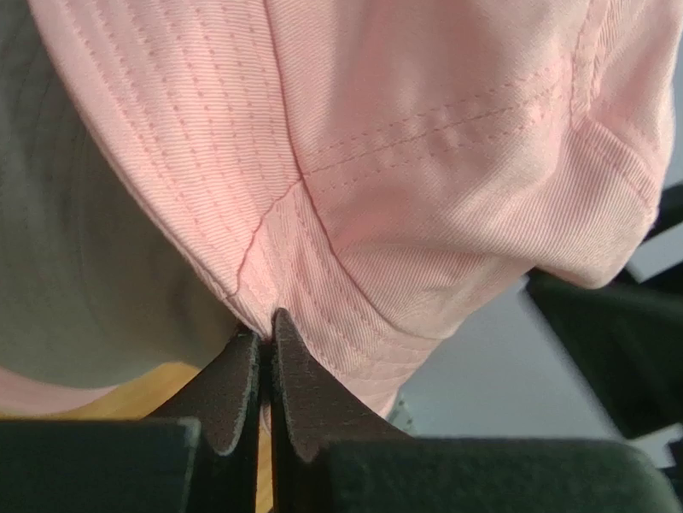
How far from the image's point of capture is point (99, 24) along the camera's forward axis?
110 mm

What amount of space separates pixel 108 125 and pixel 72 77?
1.2 centimetres

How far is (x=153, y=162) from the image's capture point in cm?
11.6

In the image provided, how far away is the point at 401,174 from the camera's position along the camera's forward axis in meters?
0.138

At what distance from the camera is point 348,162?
0.454ft

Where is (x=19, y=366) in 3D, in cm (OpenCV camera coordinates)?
(-14.1, 4.8, 22.6)

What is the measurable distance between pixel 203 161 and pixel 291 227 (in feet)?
0.094

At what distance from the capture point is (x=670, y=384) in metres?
0.254

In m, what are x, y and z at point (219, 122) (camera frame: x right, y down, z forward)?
(-0.028, -0.031, 0.124)

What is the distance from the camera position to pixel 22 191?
0.573 ft

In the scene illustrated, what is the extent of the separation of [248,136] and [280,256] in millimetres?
31

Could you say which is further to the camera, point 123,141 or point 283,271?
point 283,271

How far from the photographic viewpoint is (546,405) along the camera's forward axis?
2.644 feet

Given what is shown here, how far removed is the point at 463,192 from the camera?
5.38 inches

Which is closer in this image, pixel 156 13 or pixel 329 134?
pixel 156 13

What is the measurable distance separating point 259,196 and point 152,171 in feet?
0.091

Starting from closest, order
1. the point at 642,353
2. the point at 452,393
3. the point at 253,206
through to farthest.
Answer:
1. the point at 253,206
2. the point at 642,353
3. the point at 452,393
